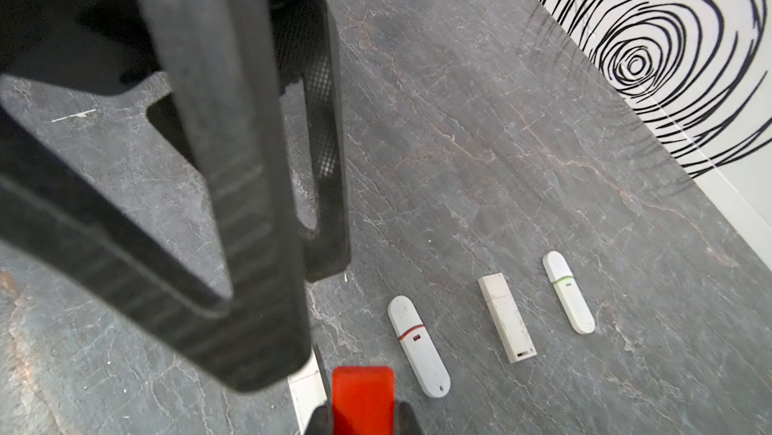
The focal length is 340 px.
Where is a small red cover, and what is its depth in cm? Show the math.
Pixel: (363, 391)
Edge pixels: (332, 404), (393, 404)
Size in the image = 393 - 332 = 61 px
Real size ≈ 1.6 cm
Depth = focal length * real size / size in the image = 340 * 1.6 / 61 = 8.9 cm
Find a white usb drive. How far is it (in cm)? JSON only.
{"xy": [561, 275], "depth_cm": 26.6}
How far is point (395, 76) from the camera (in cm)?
33.4
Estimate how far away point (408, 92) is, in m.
0.33
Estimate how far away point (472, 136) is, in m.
0.32
